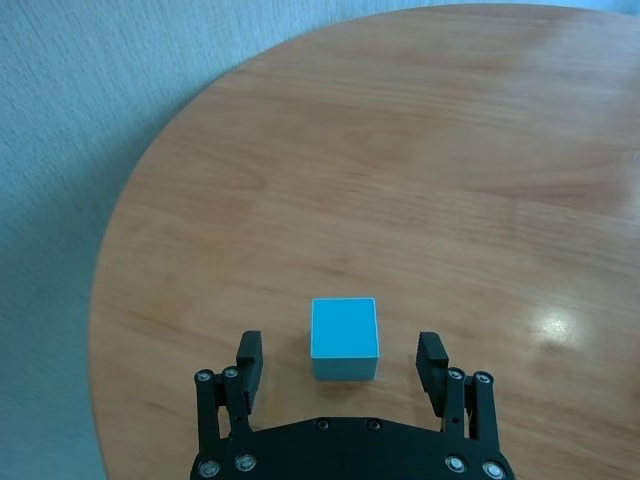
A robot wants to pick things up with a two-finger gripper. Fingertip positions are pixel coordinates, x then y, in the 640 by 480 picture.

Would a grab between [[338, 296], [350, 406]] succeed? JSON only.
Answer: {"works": true}

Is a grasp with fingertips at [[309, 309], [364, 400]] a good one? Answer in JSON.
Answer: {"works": true}

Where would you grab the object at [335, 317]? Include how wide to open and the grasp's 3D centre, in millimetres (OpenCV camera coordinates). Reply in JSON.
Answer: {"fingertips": [[292, 347], [395, 345]], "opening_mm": 52, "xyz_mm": [14, 52, 199]}

